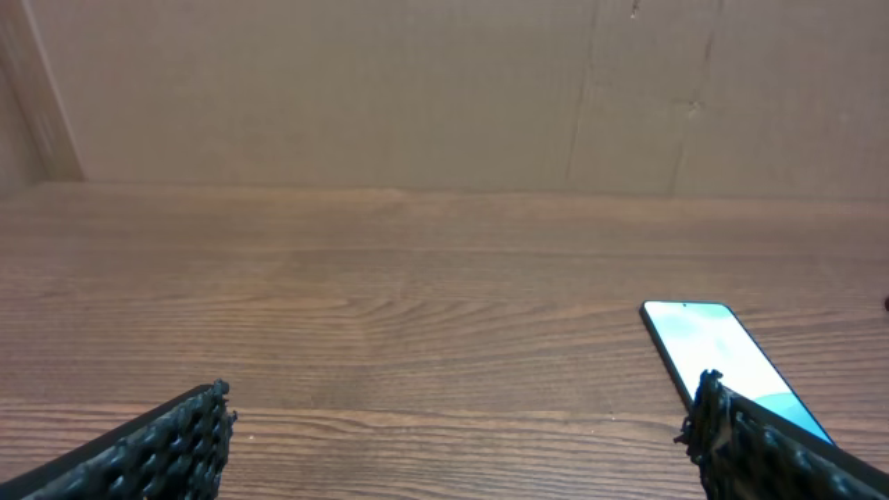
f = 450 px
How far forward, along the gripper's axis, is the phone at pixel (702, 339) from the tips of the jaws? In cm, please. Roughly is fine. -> 22 cm in the pointing direction.
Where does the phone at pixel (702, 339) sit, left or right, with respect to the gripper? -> Right, I think.
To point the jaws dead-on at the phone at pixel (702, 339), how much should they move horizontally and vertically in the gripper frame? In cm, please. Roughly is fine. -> The gripper should go 20 cm right and 15 cm down.
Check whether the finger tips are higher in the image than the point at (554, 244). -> No.
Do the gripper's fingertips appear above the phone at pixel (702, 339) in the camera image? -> No.
